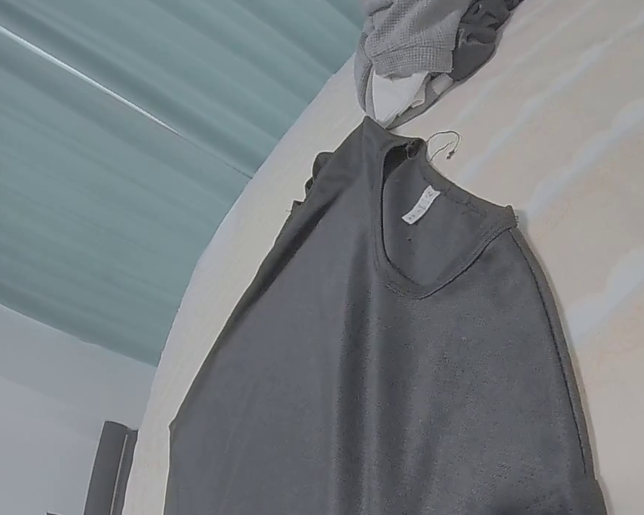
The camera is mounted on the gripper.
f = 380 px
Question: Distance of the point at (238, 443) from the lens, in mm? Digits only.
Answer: 353

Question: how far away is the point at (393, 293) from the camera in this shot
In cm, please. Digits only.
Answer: 24.0

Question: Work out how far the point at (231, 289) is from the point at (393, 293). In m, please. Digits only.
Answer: 0.539

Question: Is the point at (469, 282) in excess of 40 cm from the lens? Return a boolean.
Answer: false

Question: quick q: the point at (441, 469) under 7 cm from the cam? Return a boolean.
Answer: false

